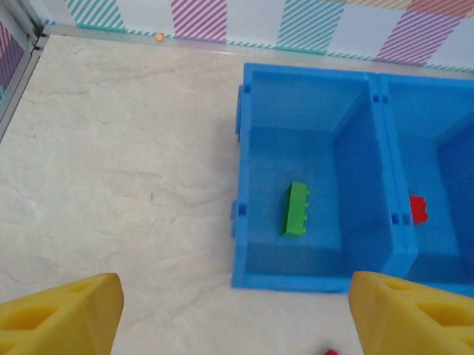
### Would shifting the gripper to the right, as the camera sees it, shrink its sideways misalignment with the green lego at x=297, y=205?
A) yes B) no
A) yes

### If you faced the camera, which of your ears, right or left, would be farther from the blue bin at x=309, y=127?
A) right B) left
A) right

